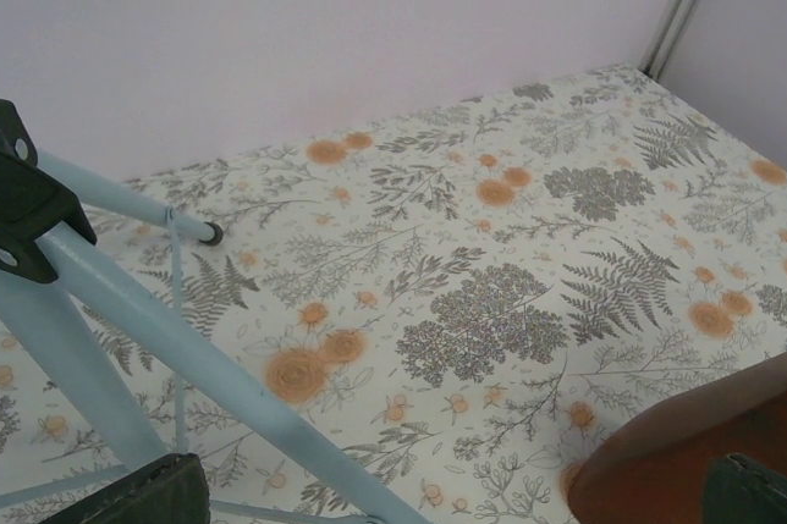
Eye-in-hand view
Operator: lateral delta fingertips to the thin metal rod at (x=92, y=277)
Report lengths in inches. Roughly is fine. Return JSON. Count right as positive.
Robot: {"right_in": -4}
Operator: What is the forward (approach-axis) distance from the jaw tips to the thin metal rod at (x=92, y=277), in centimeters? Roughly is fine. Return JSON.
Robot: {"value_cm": 5}
